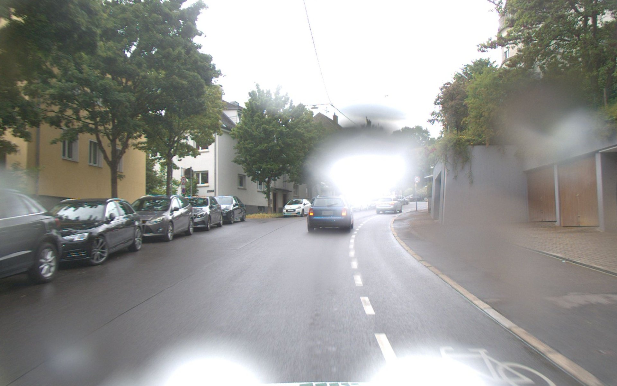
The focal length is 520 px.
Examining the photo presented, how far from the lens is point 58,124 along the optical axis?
17.3m

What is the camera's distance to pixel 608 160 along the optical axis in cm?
1720

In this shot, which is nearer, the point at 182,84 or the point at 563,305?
the point at 563,305

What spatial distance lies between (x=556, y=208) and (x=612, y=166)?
3.80 m

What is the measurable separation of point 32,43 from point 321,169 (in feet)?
151

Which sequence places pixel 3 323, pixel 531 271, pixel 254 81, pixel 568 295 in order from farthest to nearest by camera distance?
pixel 254 81
pixel 531 271
pixel 568 295
pixel 3 323

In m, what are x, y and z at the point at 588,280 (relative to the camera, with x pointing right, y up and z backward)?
(4.43, -1.38, -8.35)

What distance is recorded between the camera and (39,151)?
1980 cm

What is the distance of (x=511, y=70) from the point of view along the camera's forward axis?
22354 mm

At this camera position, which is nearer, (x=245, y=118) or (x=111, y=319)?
(x=111, y=319)

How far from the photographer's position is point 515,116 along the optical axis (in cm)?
2163

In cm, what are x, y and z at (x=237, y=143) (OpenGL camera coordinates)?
(-624, 358, -4253)

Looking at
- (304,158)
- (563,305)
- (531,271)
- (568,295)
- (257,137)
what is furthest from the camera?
(304,158)

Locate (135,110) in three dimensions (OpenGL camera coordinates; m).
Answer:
(-6.45, 2.74, -18.84)

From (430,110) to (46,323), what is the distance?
26.0 meters

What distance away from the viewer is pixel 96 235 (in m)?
11.6

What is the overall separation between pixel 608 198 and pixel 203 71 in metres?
14.9

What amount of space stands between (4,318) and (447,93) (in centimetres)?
2669

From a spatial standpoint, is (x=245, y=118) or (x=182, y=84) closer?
(x=182, y=84)

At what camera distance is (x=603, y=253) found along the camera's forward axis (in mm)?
11311

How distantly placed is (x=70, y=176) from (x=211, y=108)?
6.77 meters

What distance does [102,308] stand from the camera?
22.2ft

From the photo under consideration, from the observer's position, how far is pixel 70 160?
72.3 ft
